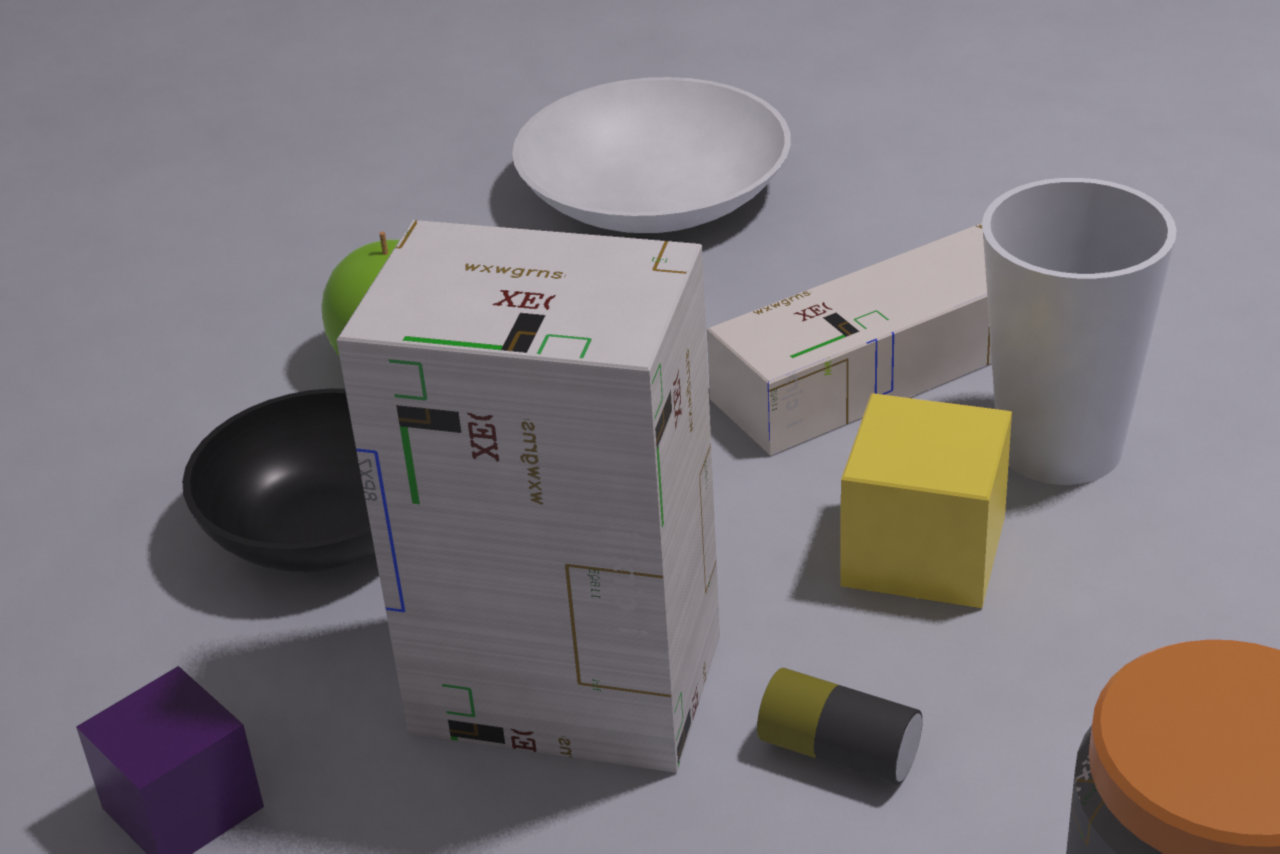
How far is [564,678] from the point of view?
67.1 cm

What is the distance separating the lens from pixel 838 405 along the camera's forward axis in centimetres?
82.5

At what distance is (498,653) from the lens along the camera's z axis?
671mm

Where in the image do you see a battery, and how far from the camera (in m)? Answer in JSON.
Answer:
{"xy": [840, 725], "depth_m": 0.668}

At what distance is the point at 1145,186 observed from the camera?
970 mm

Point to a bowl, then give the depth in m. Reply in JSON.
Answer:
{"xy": [652, 153], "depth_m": 1.015}

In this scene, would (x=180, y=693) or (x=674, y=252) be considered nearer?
(x=674, y=252)

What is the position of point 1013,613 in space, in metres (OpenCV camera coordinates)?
(0.137, 0.068, 0.739)

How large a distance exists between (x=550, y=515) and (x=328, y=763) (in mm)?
140

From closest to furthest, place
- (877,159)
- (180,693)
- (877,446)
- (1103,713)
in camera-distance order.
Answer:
(1103,713) < (180,693) < (877,446) < (877,159)

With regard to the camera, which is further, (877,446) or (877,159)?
(877,159)

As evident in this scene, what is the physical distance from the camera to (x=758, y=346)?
81.8cm

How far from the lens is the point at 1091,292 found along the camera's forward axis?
2.391 ft

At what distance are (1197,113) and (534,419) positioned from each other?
0.546 meters

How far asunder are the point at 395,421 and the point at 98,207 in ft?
1.484

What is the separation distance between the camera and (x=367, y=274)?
0.846 metres

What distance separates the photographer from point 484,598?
2.155 feet

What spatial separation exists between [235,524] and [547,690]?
0.590 ft

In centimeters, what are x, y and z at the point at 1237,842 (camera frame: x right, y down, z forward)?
(14.6, 10.2, 49.4)
